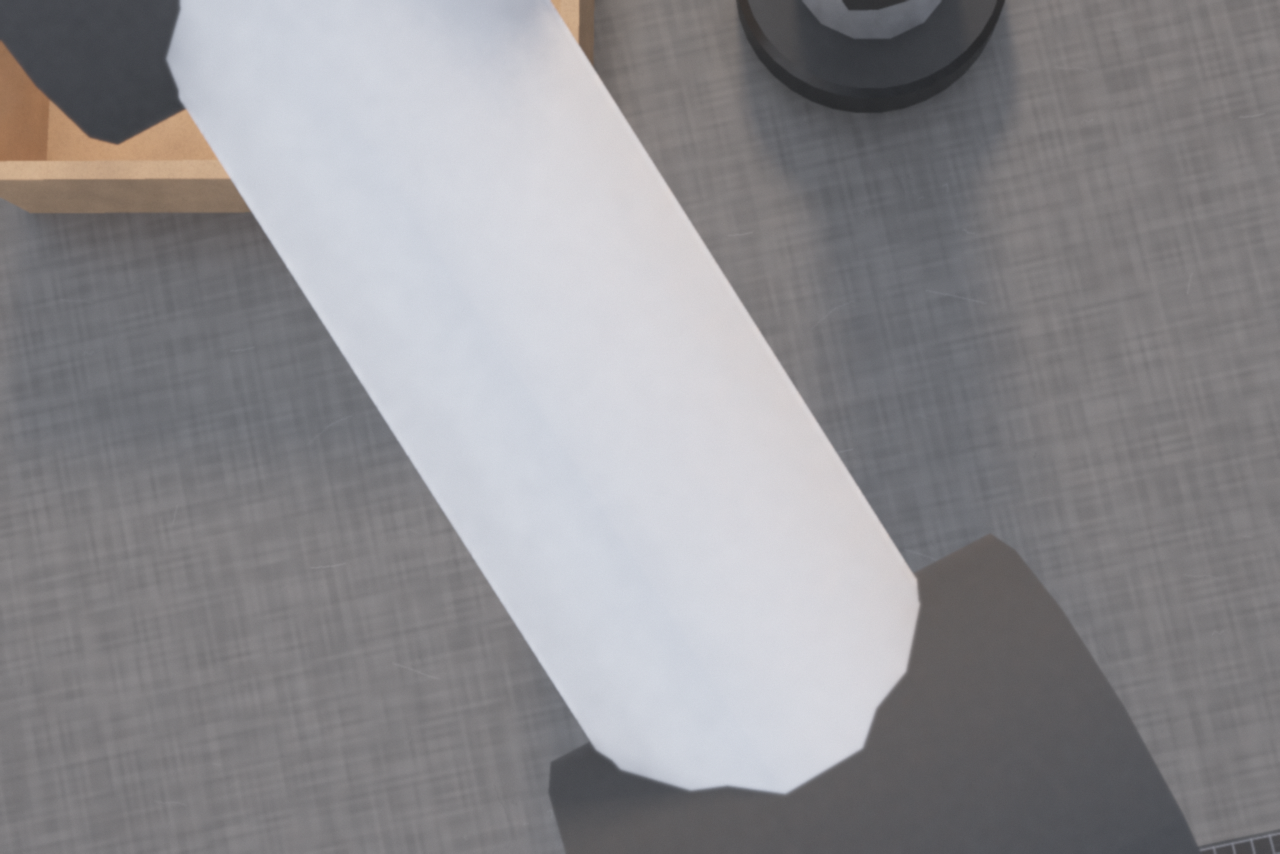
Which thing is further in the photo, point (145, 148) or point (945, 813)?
point (145, 148)

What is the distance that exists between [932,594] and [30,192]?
694 mm

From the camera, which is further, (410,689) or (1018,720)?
(410,689)

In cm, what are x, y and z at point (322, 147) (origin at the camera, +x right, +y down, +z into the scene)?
(-5.2, -4.6, 28.4)

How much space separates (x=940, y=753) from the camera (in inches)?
11.04

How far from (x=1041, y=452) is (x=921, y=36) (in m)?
0.217

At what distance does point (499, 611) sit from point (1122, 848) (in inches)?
24.94

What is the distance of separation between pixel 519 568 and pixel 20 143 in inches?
27.13

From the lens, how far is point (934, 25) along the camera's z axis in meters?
0.868

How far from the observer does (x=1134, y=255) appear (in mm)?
885

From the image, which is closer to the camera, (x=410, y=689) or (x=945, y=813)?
(x=945, y=813)

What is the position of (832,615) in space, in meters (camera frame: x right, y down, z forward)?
(0.032, 0.031, 0.288)

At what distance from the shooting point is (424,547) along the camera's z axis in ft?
2.937

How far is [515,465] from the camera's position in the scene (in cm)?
28.6

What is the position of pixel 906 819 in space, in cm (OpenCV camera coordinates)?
(4.2, 6.2, 27.7)

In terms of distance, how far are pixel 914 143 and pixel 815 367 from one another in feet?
0.417

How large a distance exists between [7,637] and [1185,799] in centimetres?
60.4

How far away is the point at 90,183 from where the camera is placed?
0.857m

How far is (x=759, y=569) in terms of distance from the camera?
0.932 ft

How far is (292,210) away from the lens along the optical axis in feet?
0.959

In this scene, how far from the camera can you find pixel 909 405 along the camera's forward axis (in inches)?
34.86
